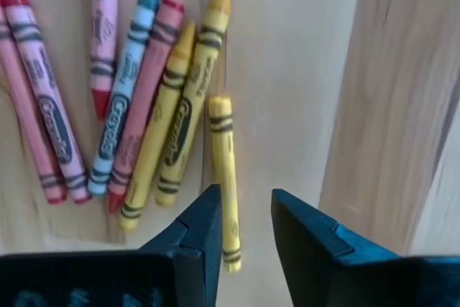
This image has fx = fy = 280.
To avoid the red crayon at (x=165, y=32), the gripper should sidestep right.
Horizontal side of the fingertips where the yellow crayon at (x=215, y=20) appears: left
